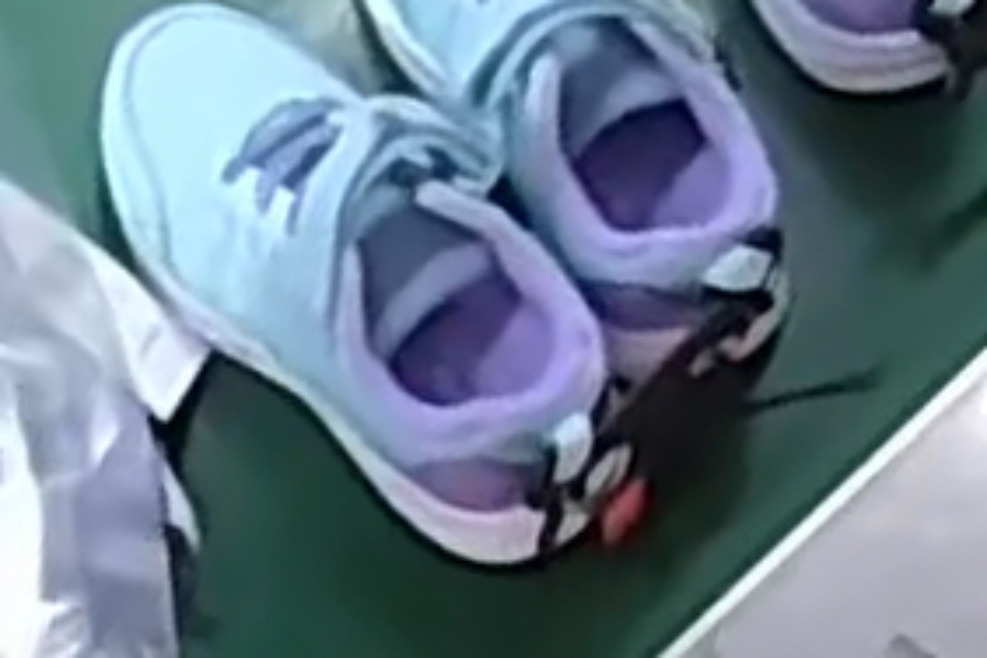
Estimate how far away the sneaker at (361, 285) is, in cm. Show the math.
Edges: (120, 37), (617, 484)
True span parallel to the image plane ≈ 18.2 cm
Span in pixels = sqrt((617 - 120)^2 + (484 - 37)^2) = 668 px
Focal length ≈ 2480 px
Depth = focal length * true span / span in pixels = 2480 * 18.2 / 668 = 67.6 cm
